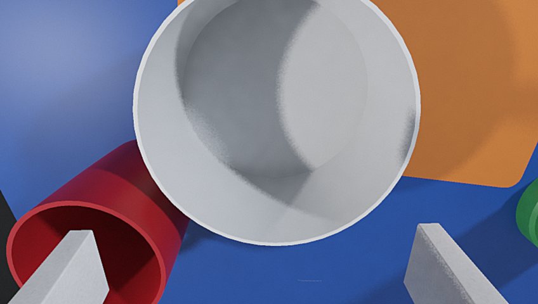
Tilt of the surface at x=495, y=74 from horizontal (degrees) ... 0°
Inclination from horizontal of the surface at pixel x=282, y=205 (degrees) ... 88°
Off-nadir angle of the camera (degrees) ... 22°
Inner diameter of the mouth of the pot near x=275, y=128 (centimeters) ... 15.5 centimetres
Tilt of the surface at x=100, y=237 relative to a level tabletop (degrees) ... 88°
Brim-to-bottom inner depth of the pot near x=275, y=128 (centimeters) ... 9.0 centimetres
